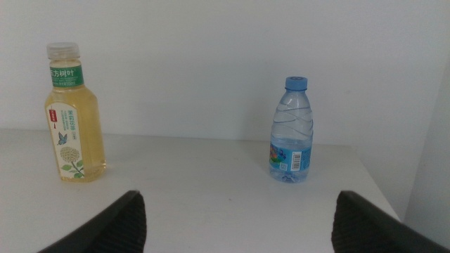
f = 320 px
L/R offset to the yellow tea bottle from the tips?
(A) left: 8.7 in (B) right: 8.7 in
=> (A)
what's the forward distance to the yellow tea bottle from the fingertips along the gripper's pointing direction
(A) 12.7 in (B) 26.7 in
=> (A)
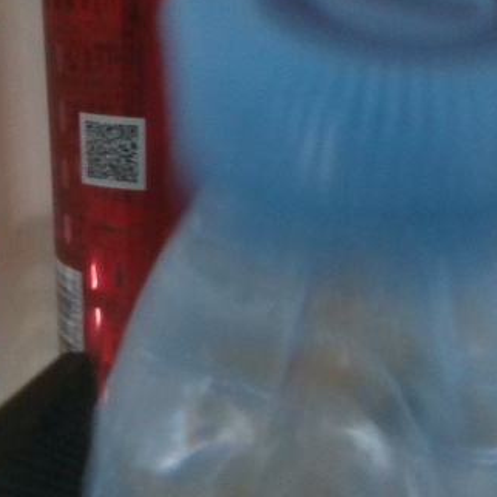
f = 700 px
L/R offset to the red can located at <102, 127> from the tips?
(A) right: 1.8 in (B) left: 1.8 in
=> (B)
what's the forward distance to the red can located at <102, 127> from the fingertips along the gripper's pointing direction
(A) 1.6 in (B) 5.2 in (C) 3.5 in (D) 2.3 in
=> (D)
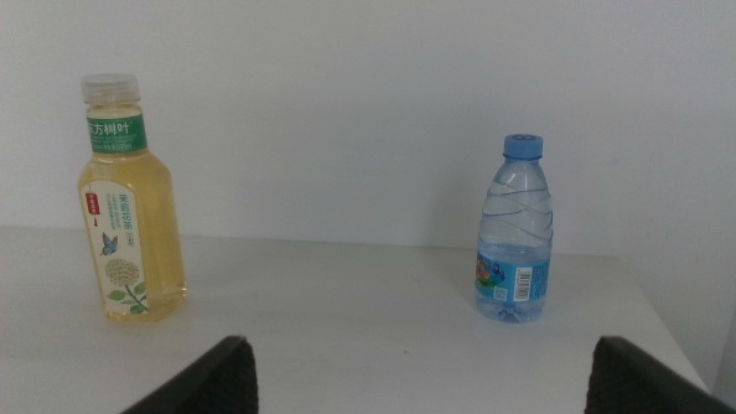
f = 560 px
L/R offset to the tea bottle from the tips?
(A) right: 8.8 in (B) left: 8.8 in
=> (B)
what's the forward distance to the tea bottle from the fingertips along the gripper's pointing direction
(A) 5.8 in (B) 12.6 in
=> (B)
